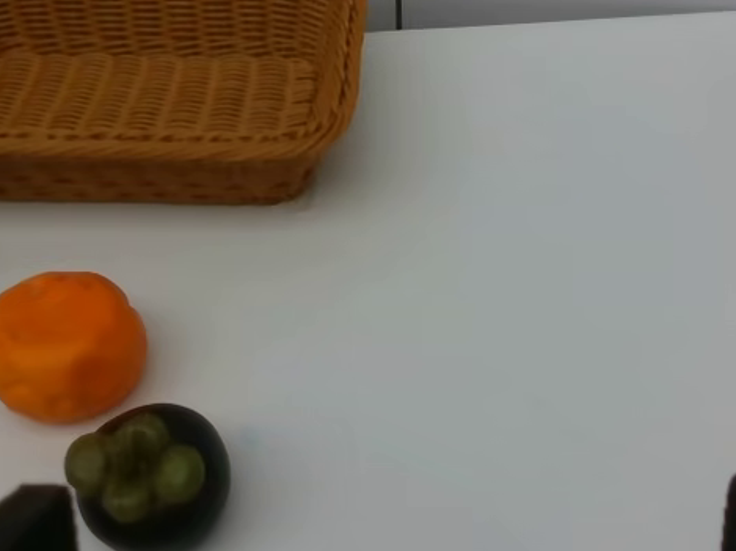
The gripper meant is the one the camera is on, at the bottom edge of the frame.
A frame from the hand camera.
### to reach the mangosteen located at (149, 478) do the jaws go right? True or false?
false

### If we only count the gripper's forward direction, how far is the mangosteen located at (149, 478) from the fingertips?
220 millimeters more.

